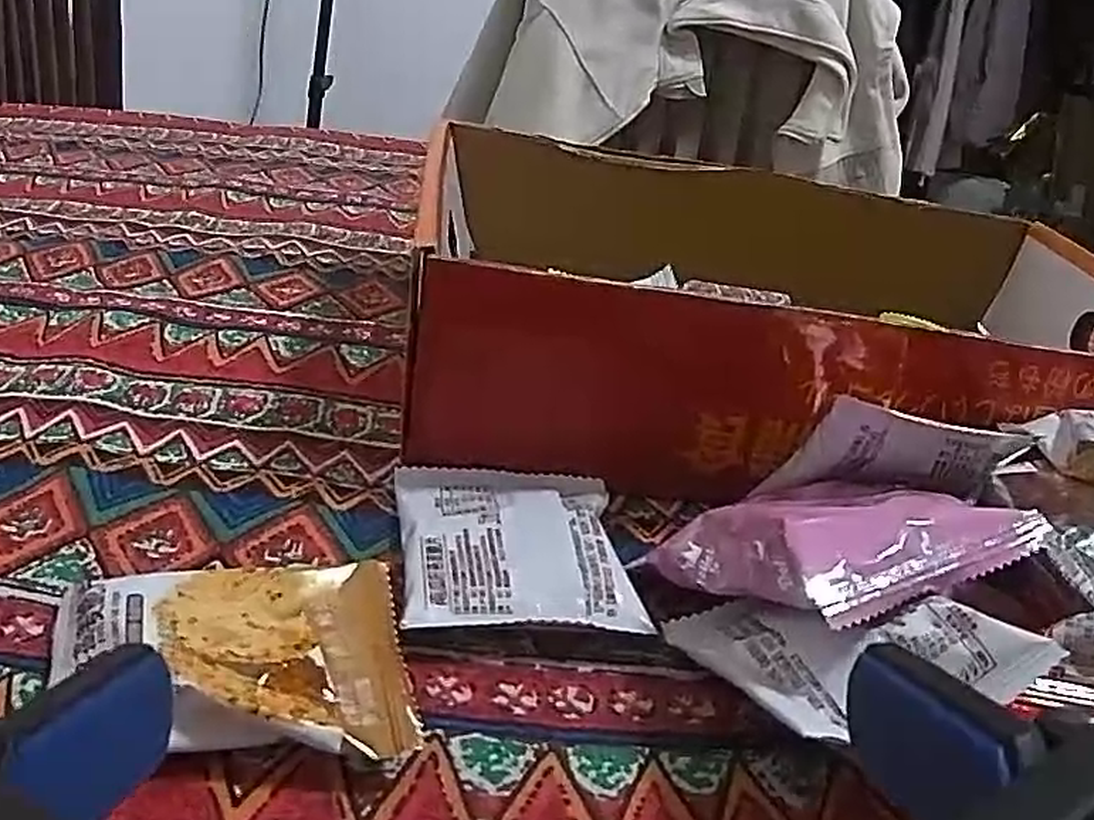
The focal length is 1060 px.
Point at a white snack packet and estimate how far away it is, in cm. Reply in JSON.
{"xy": [493, 545], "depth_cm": 27.1}
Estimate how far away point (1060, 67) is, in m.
3.461
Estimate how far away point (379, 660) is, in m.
0.225
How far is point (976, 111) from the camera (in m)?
3.205
